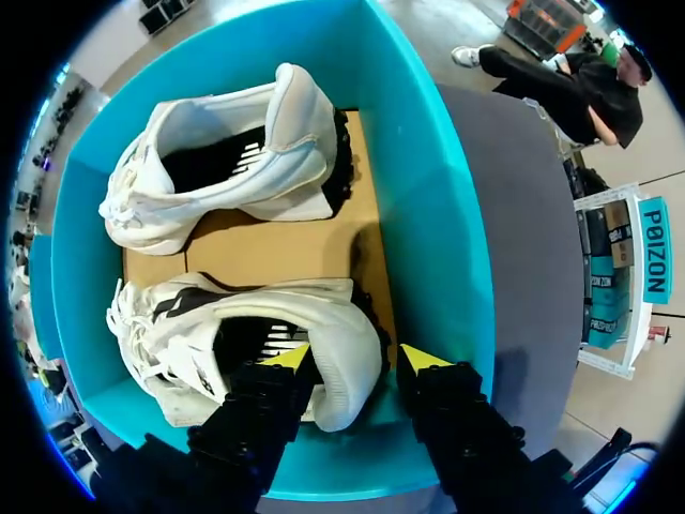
[INFO] closest between the point at (252, 125) and the point at (544, 316): point at (252, 125)
[INFO] depth of the point at (497, 136) (inches): 9
[INFO] sensor-to-point at (397, 409) distance (inches): 5
[INFO] the point at (325, 266) camera depth (inches): 8
[INFO] the point at (351, 269) camera range (inches): 8
[INFO] the point at (272, 162) depth (from camera) (inches): 4
[INFO] true distance the point at (252, 125) to the point at (397, 409) (inches): 10
